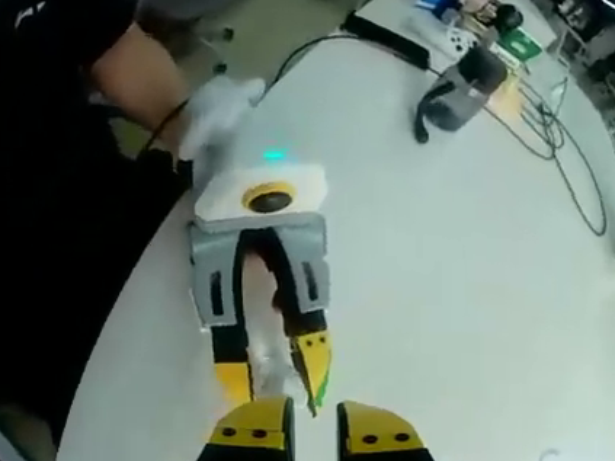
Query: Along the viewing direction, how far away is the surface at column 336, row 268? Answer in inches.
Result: 11.2 inches.
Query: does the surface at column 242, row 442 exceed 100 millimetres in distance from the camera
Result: No.
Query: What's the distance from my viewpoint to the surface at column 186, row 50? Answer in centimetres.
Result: 131.8 centimetres.
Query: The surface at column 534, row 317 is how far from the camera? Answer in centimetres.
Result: 33.9 centimetres.
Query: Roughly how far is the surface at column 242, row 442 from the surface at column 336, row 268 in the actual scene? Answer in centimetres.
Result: 22.1 centimetres.
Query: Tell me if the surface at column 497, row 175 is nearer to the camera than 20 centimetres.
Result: No.
